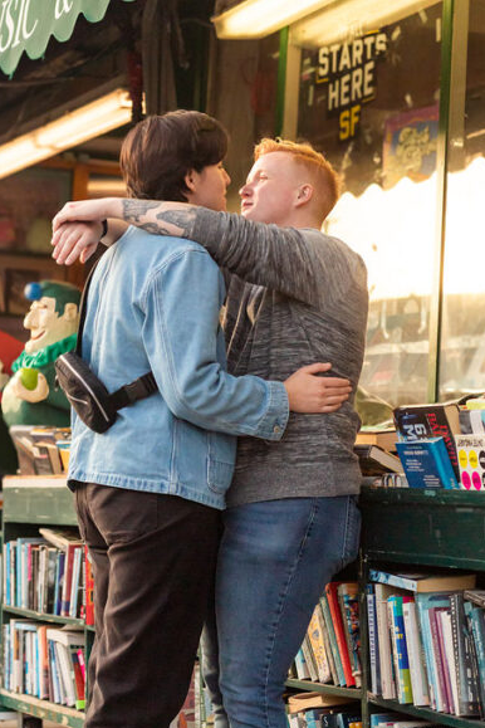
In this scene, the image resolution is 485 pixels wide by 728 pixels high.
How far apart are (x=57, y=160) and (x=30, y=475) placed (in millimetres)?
4628

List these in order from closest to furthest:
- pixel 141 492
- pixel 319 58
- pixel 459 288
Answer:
pixel 141 492, pixel 459 288, pixel 319 58

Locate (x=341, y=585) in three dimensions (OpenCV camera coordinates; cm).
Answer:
(28, 62, 423)

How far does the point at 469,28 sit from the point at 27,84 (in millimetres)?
4102

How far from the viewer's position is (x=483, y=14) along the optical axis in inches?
227

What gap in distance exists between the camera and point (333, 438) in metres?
3.81

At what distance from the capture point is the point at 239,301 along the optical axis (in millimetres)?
3950

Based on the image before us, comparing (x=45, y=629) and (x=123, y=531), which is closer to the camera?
(x=123, y=531)

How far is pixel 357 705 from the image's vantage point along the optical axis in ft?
14.3

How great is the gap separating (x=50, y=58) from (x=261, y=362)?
527 centimetres

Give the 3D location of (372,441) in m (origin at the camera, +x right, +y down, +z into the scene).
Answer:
(0.41, 0.25, 4.78)

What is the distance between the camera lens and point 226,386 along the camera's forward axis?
3.60 metres

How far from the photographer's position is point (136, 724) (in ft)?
11.9

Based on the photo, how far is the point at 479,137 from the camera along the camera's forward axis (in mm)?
5748

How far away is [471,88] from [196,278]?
2.53 meters

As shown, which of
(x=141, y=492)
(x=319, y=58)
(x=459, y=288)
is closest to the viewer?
(x=141, y=492)

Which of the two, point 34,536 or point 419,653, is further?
point 34,536

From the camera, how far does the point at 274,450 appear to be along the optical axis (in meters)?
3.75

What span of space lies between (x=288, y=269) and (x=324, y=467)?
50 cm

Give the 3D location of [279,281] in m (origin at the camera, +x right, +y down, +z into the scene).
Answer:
(0.09, -0.20, 3.71)

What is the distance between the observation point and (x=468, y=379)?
5674mm

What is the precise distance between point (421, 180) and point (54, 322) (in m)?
1.75
